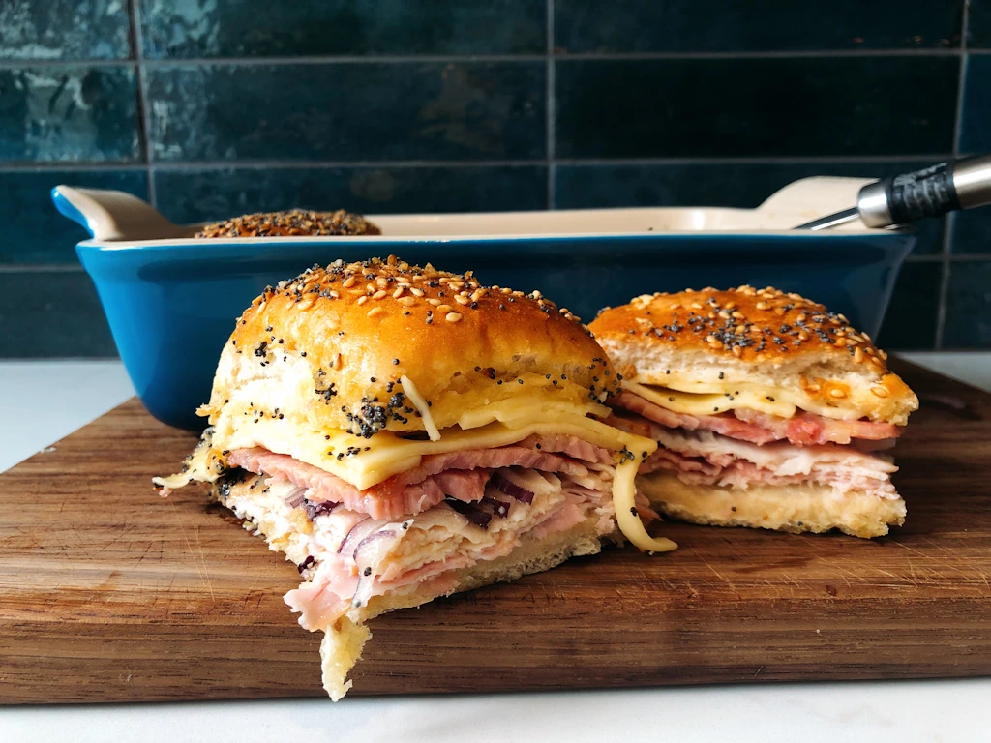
The range from the camera to the blue baking dish is 341 millimetres.
Measured from the camera, the golden brown bun at (398, 339) is 250 millimetres away.
Of the two, the spot at pixel (366, 607) and the spot at pixel (789, 408), the farther is the spot at pixel (789, 408).
Looking through the camera, the melted cheese at (454, 438) is about 253 millimetres away.
The photo places the layered sandwich at (413, 440) at a depth of 250 millimetres.
The Euclidean distance from the golden brown bun at (398, 339) to the blue baking dish at (504, 250) measures 98 millimetres.
Looking through the camera, the spot at pixel (185, 595) is about 250 millimetres away.
